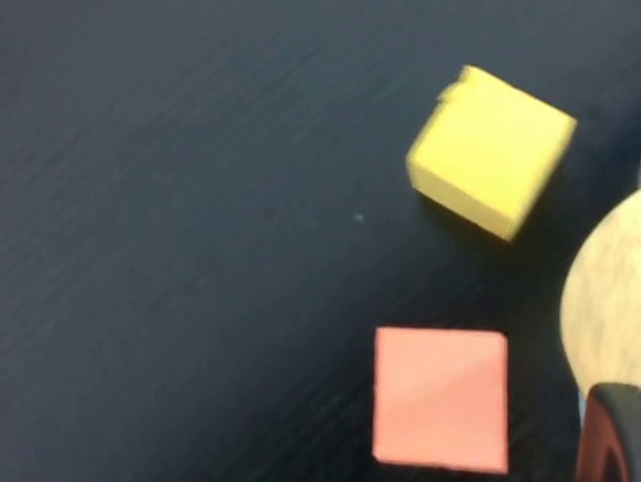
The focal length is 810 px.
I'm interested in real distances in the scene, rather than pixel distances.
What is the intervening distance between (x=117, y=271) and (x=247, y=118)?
3.05 inches

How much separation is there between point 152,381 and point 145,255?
4.8cm

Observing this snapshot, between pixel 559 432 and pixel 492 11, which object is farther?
pixel 492 11

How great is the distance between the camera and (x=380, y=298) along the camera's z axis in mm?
293

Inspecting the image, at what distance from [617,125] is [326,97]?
10.9 centimetres

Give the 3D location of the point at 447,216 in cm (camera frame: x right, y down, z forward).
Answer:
(4.6, -0.9, 29.6)

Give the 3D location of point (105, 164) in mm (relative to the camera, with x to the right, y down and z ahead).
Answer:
(-85, -30, 327)

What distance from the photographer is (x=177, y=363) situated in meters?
0.300

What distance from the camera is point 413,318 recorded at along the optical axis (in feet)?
0.947

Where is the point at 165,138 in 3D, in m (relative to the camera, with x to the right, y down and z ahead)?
(-0.061, -0.040, 0.326)

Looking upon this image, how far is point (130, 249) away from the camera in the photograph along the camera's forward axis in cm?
31.5

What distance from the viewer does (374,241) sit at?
29.9 centimetres

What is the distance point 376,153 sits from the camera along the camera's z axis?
30.8cm

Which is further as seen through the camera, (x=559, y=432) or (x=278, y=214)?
(x=278, y=214)

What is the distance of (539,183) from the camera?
0.255 meters

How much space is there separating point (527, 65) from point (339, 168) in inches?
3.19

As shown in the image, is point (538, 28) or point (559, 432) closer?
point (559, 432)

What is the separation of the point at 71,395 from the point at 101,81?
12.7cm

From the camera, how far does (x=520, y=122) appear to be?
0.259 metres

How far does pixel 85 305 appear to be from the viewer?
1.025ft

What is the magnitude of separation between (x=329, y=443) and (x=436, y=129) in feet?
0.371
